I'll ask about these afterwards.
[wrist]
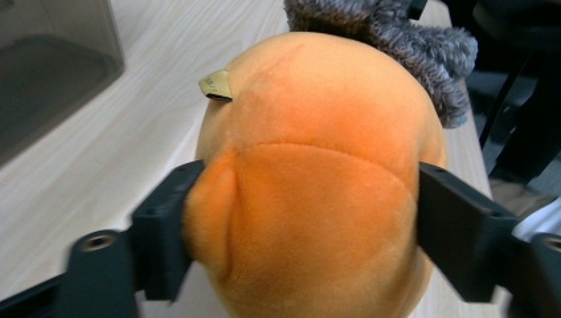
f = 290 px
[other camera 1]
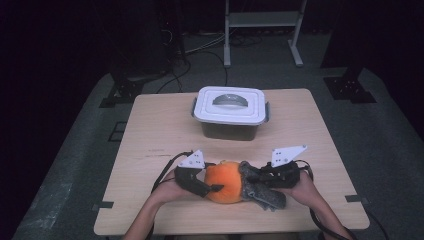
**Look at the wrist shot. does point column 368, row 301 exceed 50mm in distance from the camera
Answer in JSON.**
{"result": true}

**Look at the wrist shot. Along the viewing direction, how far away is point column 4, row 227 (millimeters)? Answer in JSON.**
{"result_mm": 167}

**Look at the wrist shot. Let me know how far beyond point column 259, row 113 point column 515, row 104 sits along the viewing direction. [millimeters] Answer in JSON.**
{"result_mm": 1181}

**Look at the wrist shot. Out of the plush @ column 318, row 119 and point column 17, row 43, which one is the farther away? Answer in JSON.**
{"result": "point column 17, row 43"}

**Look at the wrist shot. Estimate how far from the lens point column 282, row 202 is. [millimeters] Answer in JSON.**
{"result_mm": 74}

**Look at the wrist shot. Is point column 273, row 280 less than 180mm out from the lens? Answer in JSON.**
{"result": true}

